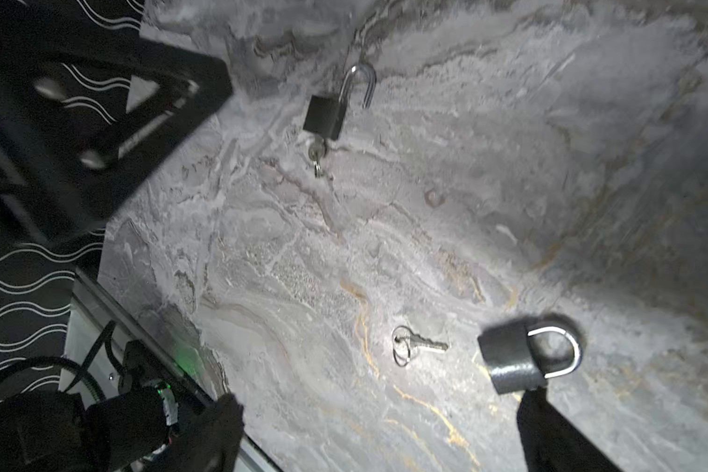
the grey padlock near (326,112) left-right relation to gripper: Left.
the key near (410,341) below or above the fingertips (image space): Above.
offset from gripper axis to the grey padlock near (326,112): Left 1.6 inches and up 2.2 inches.
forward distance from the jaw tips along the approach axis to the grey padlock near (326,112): 7.9 inches.
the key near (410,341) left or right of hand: Right.
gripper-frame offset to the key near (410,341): Right 0.9 inches, down 2.9 inches and forward 3.9 inches.
